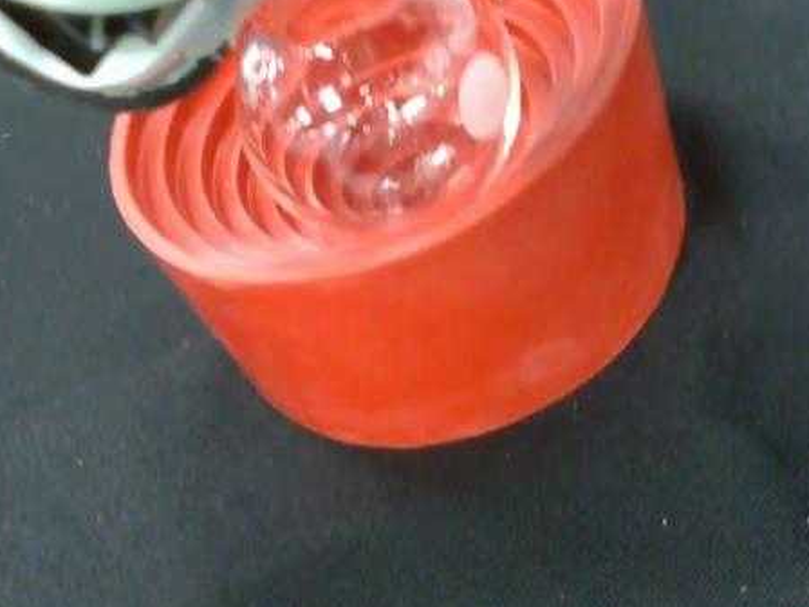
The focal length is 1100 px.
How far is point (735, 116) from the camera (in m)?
0.214
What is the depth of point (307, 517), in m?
0.200
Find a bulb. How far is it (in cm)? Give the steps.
Pixel: (376, 69)
Opposite edges: (237, 91), (519, 91)
Size in the image = 519 − 237 = 282 px
Physical size ≈ 4.8 cm
Depth = focal length × physical size ÷ size in the image = 1100 × 4.8 ÷ 282 = 18.7 cm
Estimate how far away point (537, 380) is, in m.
0.185
